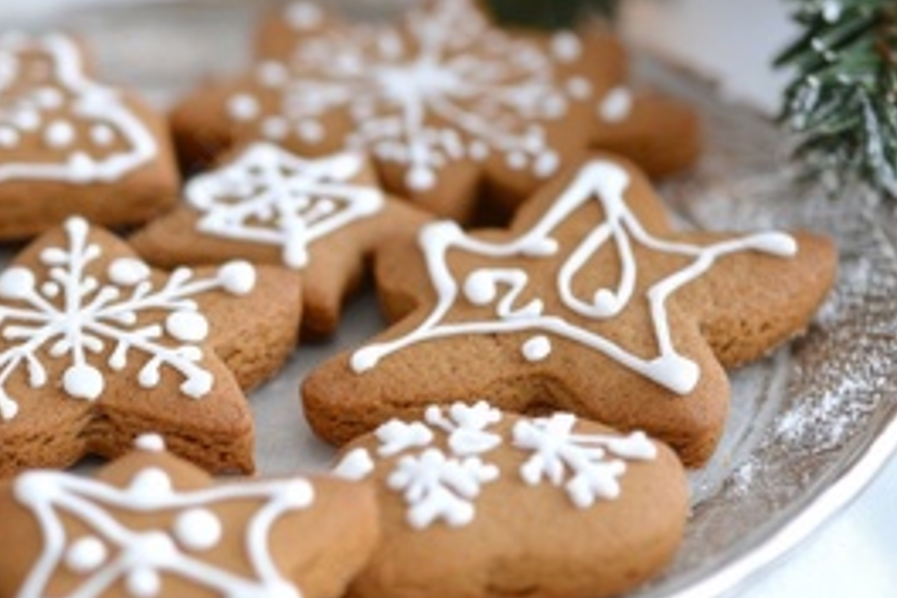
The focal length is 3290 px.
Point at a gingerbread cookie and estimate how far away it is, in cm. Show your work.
Position in the image: (575, 317)
Opposite edges: (304, 385), (834, 270)
Size in pixels = √((834 − 304)² + (385 − 270)²) = 542 px
Real size ≈ 8.3 cm
Distance = focal length × real size ÷ size in pixels = 3290 × 8.3 ÷ 542 = 50.4 cm
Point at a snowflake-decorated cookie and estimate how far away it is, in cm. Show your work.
Position in the image: (440, 103)
Opposite edges: (188, 96), (691, 117)
Size in pixels = √((691 − 188)² + (117 − 96)²) = 503 px
Real size ≈ 8.7 cm
Distance = focal length × real size ÷ size in pixels = 3290 × 8.7 ÷ 503 = 56.9 cm
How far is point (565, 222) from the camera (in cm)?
52.3
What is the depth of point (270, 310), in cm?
50.9
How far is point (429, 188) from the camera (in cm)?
54.7
